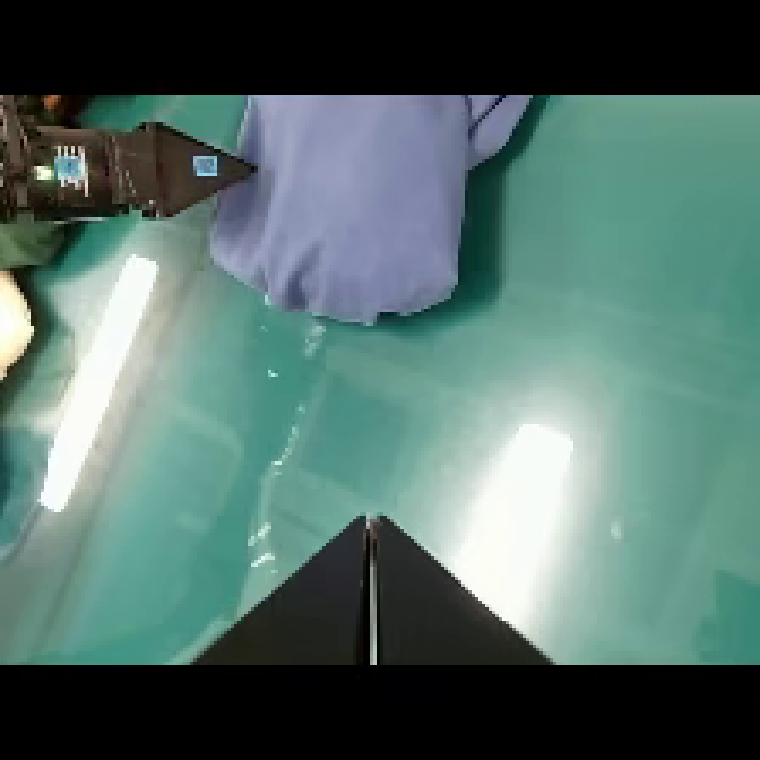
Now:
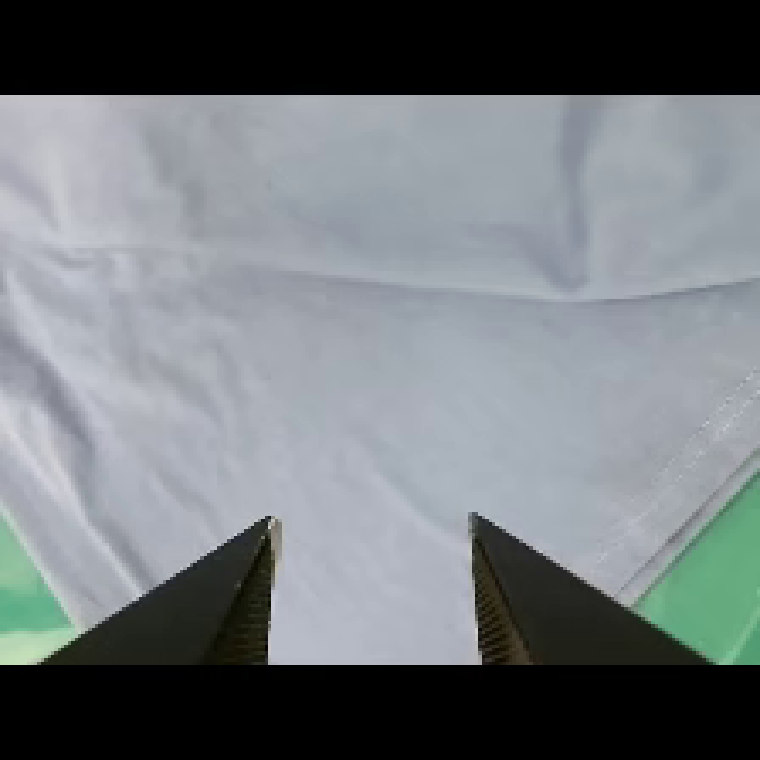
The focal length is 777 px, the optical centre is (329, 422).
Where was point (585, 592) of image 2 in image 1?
on the gripper
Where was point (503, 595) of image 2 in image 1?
on the gripper
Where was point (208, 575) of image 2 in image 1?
on the gripper
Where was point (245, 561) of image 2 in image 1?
on the gripper
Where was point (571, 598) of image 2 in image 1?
on the gripper
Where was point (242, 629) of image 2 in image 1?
on the gripper
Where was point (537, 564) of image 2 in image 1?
on the gripper
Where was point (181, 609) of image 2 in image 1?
on the gripper
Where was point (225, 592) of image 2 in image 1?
on the gripper
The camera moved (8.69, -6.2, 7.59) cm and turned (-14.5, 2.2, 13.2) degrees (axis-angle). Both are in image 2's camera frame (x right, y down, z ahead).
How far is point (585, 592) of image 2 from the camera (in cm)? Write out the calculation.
Match in image 1: it moves with the camera, so can't triangulate
Depth: about 13.0 cm
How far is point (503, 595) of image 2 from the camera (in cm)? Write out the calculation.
Match in image 1: it moves with the camera, so can't triangulate
Depth: about 13.9 cm
